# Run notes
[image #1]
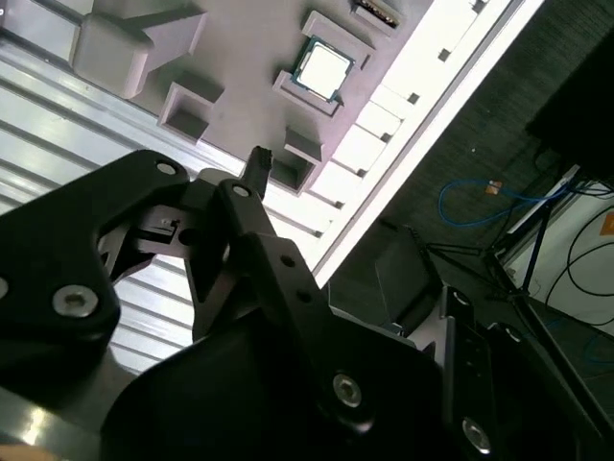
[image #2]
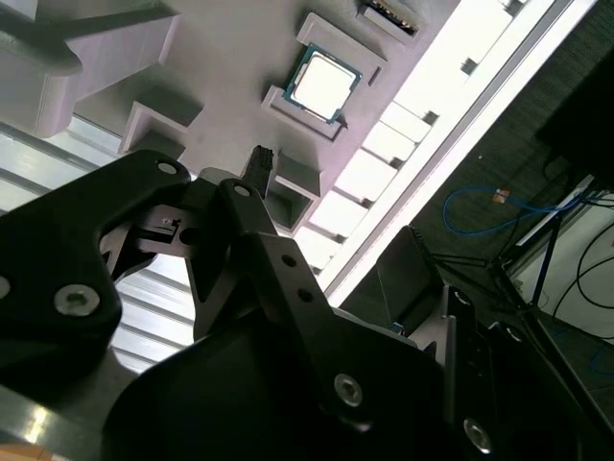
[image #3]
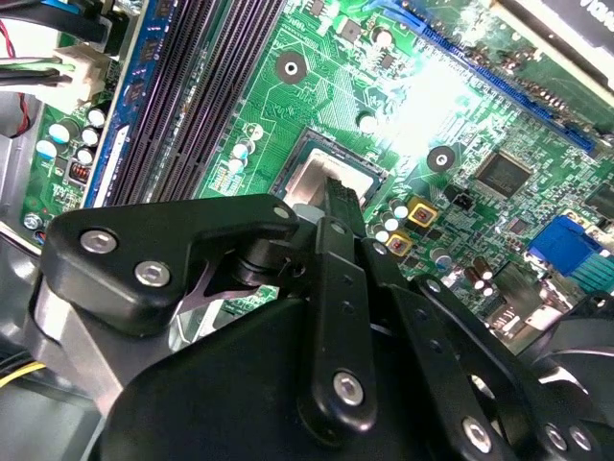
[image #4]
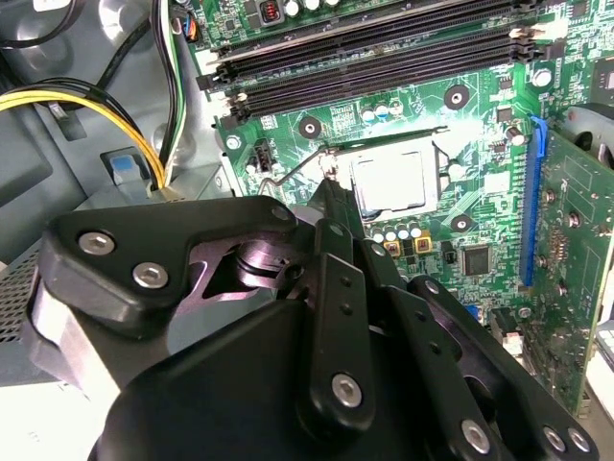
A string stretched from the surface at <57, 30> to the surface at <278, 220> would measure 10.6 centimeters.
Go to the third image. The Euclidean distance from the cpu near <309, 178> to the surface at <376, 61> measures 5.4 centimeters.
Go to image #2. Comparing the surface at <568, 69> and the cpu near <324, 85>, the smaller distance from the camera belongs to the cpu near <324, 85>.
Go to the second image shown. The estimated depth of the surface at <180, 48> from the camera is 23.8 centimeters.
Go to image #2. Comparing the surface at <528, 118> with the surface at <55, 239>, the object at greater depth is the surface at <528, 118>.
